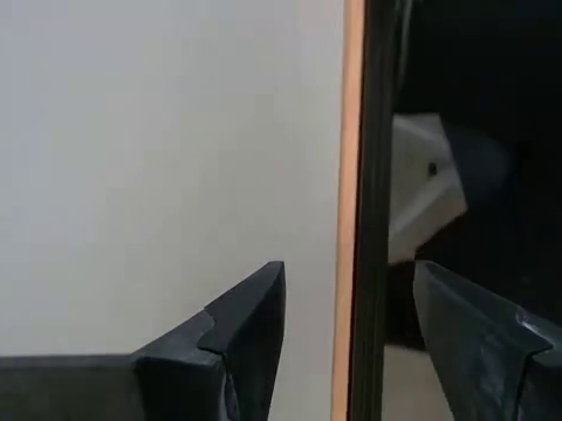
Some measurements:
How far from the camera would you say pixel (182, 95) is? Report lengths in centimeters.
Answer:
20.6
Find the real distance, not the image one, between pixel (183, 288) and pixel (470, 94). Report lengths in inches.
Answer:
18.9
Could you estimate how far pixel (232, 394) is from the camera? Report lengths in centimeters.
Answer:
6.2
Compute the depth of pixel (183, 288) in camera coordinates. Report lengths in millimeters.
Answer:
202
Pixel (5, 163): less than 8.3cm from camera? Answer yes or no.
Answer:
No
